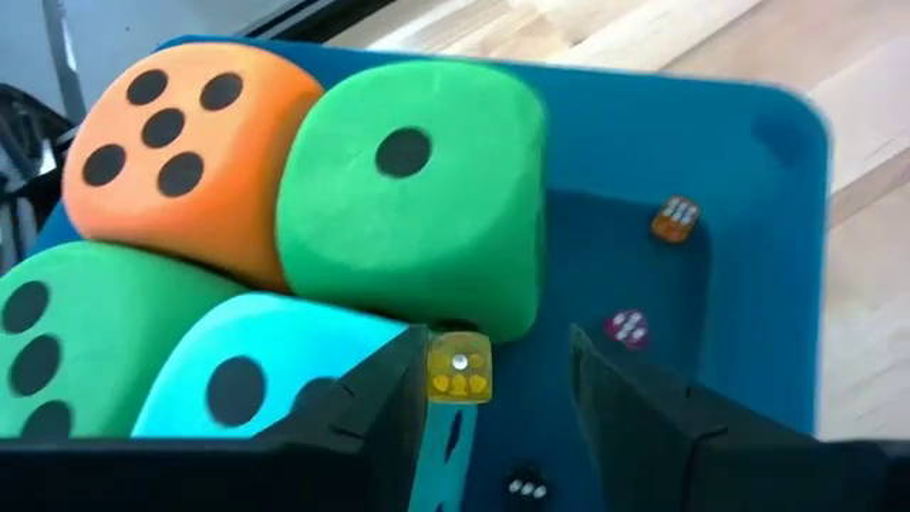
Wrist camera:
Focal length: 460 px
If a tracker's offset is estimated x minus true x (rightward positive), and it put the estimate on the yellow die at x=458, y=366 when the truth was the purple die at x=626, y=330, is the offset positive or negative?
negative
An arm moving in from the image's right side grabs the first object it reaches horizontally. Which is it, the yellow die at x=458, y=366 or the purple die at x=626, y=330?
the purple die
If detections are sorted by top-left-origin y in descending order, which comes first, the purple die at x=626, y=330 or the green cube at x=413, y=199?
the purple die
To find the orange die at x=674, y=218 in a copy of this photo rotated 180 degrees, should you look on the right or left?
left
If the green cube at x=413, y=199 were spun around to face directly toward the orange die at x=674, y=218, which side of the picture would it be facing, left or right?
right
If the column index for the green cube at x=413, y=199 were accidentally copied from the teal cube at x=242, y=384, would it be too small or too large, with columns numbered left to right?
too small
